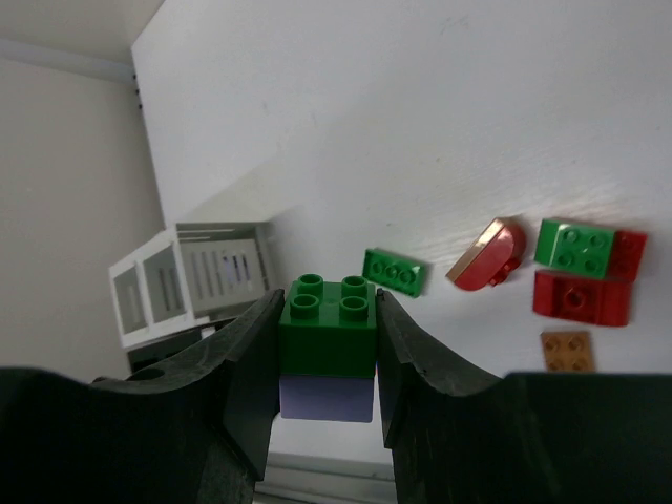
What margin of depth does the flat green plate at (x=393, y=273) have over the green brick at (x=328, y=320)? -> Around 265 millimetres deeper.
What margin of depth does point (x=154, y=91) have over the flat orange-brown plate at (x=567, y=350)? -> Around 381 millimetres deeper.
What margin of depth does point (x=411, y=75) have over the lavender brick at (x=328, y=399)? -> Around 239 millimetres deeper.
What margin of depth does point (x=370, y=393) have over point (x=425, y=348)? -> Around 45 millimetres deeper.
